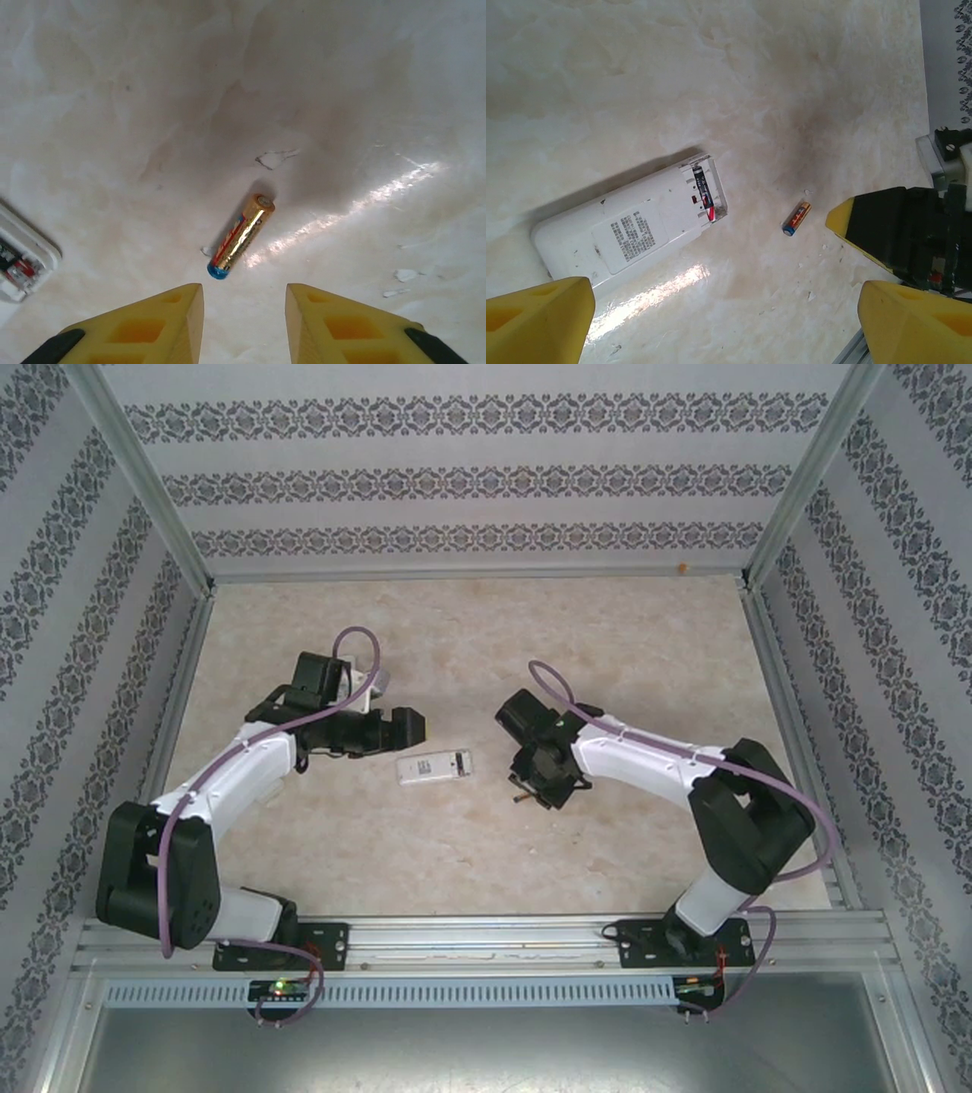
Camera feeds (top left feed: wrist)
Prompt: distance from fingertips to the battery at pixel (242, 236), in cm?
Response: 2.9 cm

